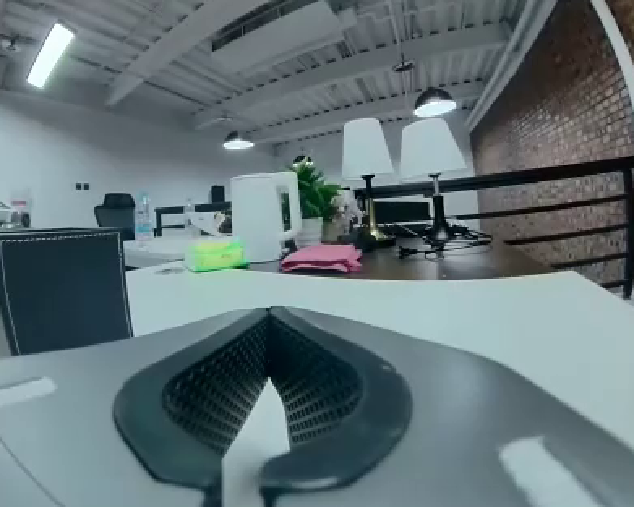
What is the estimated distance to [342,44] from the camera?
2583 millimetres

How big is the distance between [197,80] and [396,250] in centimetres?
378.6

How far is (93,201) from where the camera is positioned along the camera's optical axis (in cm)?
257.8

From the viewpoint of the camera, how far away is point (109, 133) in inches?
99.42

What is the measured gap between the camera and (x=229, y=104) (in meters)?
3.571

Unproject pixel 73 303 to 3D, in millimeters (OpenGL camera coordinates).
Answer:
(-150, -43, -114)

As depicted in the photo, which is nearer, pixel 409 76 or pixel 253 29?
pixel 253 29

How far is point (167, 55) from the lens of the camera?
174.3 centimetres

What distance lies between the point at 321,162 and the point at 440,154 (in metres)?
4.393

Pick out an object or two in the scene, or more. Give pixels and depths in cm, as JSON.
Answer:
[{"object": "holder", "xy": [55, 287], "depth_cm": 10.1}]

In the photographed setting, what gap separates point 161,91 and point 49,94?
5.605 feet

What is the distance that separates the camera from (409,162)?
0.717 metres

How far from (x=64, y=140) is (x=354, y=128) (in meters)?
3.884

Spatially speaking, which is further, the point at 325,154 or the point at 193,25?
the point at 325,154

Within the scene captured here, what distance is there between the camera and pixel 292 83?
3193mm

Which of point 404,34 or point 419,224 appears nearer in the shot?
point 419,224

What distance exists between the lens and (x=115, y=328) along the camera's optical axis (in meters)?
0.148

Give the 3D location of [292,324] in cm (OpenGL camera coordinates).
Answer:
(-0.9, -2.8, -9.9)
